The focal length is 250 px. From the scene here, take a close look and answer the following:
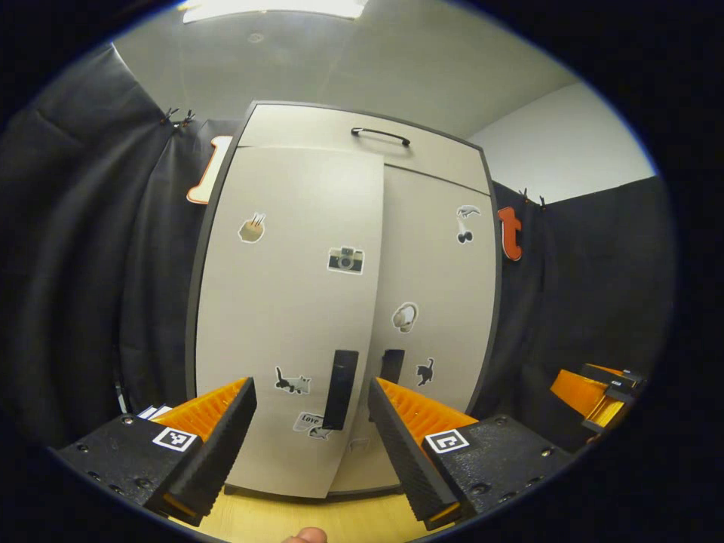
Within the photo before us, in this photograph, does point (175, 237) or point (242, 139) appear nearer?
point (242, 139)

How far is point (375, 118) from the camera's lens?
15.56 inches

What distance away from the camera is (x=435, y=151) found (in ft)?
1.322

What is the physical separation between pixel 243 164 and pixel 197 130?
64.4 centimetres

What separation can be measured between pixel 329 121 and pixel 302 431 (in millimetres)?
598

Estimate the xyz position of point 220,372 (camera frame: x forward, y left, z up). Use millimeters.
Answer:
(269, 192, -163)

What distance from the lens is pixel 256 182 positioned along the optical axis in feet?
1.028

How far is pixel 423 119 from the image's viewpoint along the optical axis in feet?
4.816

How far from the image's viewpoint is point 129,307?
45.5 centimetres

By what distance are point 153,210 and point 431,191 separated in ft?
2.554

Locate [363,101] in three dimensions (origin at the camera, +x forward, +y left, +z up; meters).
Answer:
(1.339, -0.094, 1.387)

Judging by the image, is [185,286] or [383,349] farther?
[185,286]

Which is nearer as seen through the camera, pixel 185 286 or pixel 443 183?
pixel 443 183

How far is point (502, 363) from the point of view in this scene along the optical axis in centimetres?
82.3

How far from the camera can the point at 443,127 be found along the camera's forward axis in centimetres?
151.1

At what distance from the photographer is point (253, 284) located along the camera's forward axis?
296 mm

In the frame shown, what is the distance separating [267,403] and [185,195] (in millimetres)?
714
